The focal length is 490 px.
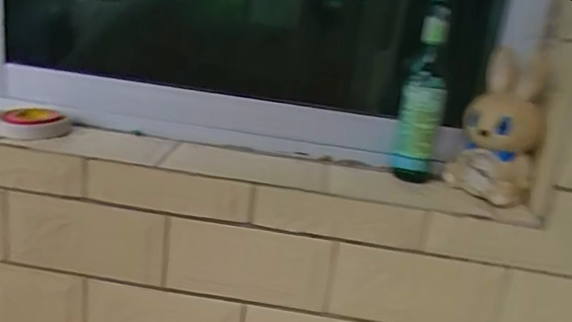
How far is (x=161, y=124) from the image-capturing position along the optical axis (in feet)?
2.204

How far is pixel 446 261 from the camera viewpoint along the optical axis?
1.893 feet

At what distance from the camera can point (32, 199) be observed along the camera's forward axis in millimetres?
581

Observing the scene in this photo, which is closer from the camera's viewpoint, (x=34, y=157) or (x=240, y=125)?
(x=34, y=157)

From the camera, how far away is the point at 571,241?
55.9 cm

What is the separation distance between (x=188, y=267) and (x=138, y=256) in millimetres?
64

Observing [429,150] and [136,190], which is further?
[429,150]

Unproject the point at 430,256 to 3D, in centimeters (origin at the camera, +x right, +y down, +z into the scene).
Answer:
(17.1, 11.3, 57.8)

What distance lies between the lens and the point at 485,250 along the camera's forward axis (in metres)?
0.569

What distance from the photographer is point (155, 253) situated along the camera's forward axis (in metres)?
0.596

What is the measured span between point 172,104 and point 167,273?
0.739 ft

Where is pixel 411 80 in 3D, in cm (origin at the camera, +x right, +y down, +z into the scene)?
(16.4, -10.6, 64.1)

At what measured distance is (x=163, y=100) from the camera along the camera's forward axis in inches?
26.23

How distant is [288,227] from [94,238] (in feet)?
0.767

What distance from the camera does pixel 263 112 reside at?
659 millimetres

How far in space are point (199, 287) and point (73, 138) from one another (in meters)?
0.264

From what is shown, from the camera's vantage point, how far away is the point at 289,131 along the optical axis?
67.7cm

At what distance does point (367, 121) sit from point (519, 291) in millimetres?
281

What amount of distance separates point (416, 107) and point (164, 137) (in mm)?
341

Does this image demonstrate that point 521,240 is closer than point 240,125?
Yes

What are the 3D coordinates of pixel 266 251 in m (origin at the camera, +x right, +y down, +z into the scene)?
(-0.023, 0.108, 0.583)
